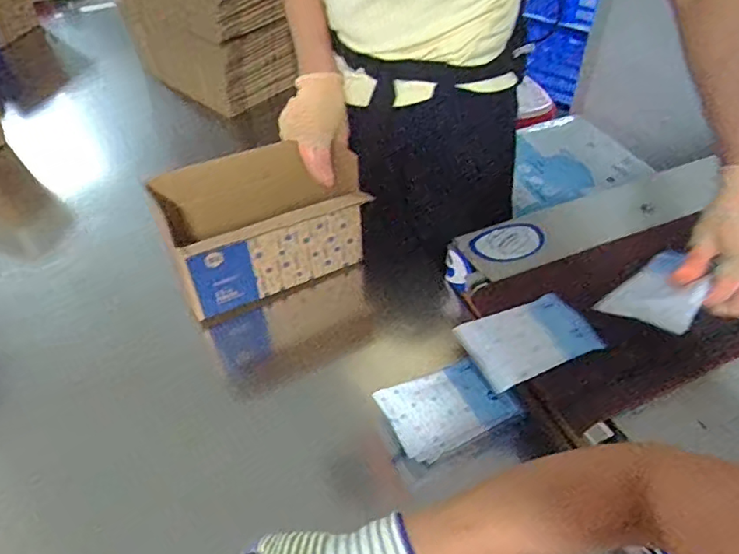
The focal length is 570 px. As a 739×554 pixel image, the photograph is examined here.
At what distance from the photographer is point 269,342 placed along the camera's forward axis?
83.5cm

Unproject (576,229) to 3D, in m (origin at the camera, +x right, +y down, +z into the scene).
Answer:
(0.348, -0.080, 0.950)

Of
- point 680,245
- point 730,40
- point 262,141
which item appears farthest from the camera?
point 262,141

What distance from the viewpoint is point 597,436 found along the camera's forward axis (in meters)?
0.547

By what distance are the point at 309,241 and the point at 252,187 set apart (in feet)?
0.351

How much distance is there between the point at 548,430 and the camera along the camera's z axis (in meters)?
0.640

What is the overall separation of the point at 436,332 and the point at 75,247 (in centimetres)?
80.1

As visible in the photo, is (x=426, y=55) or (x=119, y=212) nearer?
(x=426, y=55)

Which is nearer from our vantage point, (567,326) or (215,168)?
(567,326)

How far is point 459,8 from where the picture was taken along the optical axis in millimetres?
631

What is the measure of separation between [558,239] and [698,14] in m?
0.468

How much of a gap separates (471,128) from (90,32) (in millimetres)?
1682

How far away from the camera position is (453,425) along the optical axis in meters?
0.588

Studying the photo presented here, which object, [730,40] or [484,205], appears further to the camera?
[484,205]

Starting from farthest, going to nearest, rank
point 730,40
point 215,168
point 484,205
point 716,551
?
point 484,205 → point 215,168 → point 730,40 → point 716,551

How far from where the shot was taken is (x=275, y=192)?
2.519ft

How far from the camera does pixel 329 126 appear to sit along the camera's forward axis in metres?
0.739

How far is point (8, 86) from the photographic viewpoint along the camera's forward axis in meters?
1.437

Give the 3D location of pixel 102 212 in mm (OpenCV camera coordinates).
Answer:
(-551, -134, 1168)

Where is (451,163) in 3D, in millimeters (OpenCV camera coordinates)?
(110, -153, 758)

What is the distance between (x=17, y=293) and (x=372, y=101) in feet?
3.084

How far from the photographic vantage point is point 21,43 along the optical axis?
1.418 metres

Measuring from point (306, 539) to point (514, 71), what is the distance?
0.616 metres
